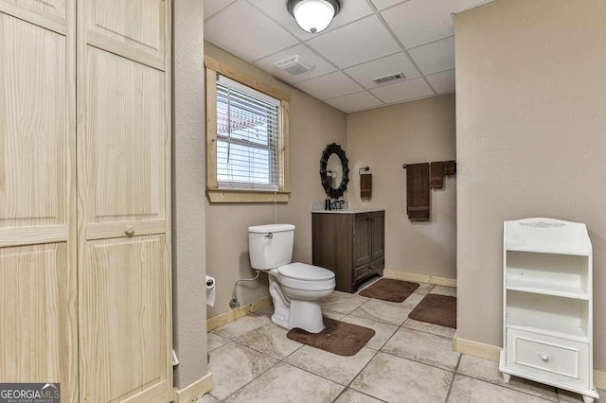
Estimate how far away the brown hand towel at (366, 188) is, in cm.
410.9
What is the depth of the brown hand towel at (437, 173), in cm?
358.6
